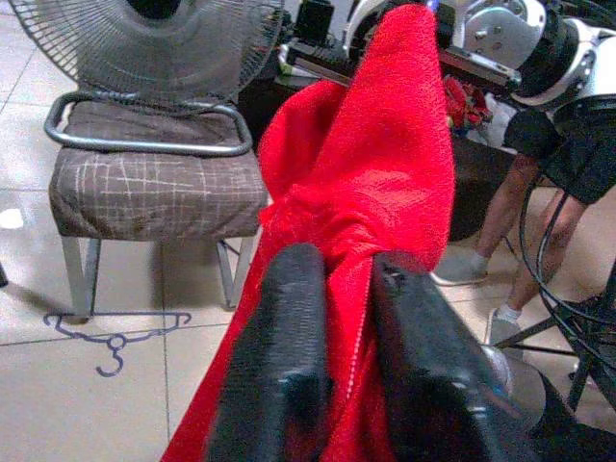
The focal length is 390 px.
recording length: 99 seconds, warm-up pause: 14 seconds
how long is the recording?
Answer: 99 seconds
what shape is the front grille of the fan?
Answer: round, though the top is cut off
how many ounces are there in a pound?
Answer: there are 16 ounces in a pound.
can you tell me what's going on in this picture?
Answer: a dark gripper is holding up a bright red cloth, with a fan by a padded seat, a hanger on the tiled floor, and robot arms and someone's legs in the background.
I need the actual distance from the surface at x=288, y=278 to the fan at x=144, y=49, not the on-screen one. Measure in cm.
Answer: Approx. 84.6cm.
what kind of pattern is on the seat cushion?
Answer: it has a checked pattern of thin pale lines on a greyish brown background.
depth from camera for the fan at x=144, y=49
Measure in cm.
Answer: Approx. 76.0cm.
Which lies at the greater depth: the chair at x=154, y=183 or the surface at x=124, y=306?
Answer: The surface at x=124, y=306.
